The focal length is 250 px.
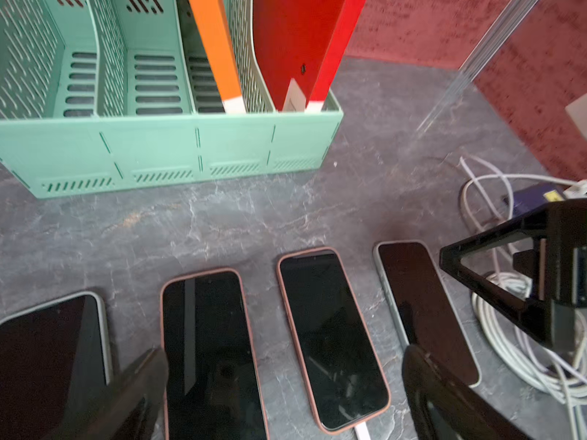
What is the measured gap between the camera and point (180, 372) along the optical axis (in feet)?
0.652

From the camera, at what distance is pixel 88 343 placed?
19.1cm

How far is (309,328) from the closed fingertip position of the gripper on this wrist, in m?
0.155

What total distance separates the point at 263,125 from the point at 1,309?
0.901ft

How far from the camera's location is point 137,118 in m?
0.210

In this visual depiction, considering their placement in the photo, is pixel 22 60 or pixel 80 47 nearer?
pixel 22 60

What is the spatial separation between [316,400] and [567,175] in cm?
67.5

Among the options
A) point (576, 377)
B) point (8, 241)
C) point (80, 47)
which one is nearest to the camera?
point (8, 241)

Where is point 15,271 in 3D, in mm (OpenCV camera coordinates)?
(-248, 43, 209)

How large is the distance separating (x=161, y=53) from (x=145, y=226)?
0.296 m

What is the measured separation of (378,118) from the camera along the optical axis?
456 mm

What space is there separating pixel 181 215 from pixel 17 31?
9.35 inches

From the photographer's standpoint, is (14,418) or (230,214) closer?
(14,418)

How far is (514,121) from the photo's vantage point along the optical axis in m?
0.612

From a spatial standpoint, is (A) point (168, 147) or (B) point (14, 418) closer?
(B) point (14, 418)

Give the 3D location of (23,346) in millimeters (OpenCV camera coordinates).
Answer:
(-206, 90, 180)

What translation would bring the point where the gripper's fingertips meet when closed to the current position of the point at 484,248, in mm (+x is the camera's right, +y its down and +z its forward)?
(127, -33, 69)

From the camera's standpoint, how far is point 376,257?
30.5 cm

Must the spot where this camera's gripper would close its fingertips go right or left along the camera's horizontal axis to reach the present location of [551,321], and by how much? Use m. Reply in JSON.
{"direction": "right", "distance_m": 0.124}

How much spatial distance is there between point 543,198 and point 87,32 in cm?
76.7

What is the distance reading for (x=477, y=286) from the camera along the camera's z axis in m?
0.163

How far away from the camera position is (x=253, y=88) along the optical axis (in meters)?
0.318

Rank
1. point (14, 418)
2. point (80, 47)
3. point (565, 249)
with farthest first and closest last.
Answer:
point (80, 47), point (14, 418), point (565, 249)

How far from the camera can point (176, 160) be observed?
0.863ft

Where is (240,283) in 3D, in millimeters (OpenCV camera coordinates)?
(-53, 59, 243)

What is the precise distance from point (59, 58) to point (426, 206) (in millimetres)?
553

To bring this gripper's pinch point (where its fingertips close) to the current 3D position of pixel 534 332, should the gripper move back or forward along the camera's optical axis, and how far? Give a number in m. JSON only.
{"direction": "forward", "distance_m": 0.033}
